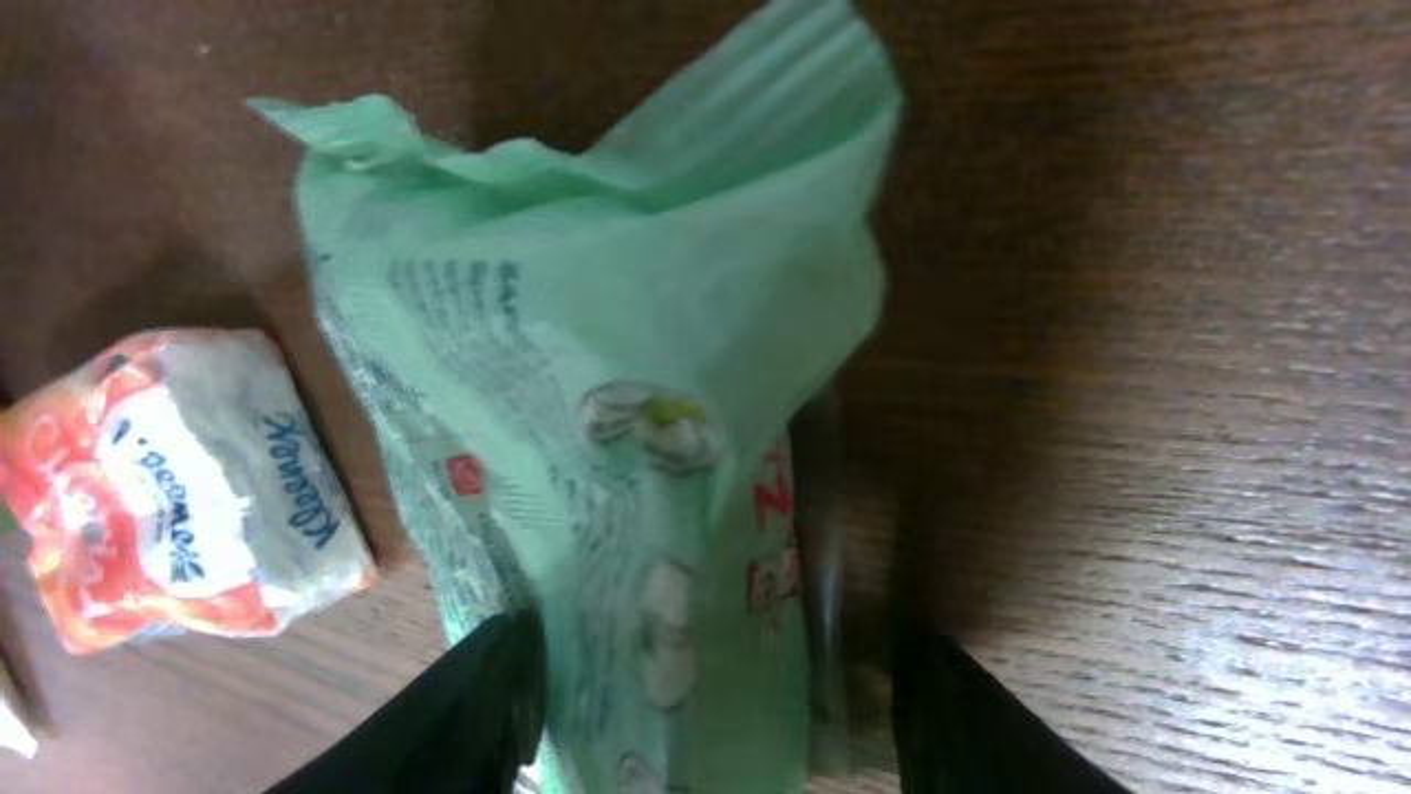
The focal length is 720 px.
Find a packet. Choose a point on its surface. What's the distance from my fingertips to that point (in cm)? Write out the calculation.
Where the fingertips would meet: pixel (697, 658), depth ≈ 9.5 cm
Packet: pixel (173, 492), depth ≈ 11.9 cm
Forward = object depth - fingertip depth = 11.9 - 9.5 = 2.4 cm
Right of the fingertips ≈ -8.9 cm
Down from the fingertips ≈ -1.8 cm
Straight-line distance = sqrt(forward^2 + right^2 + down^2) = sqrt(2.4^2 + (-8.9)^2 + (-1.8)^2) = 9.4 cm
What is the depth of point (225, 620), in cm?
12.4
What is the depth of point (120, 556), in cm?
12.8
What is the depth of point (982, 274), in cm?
8.0
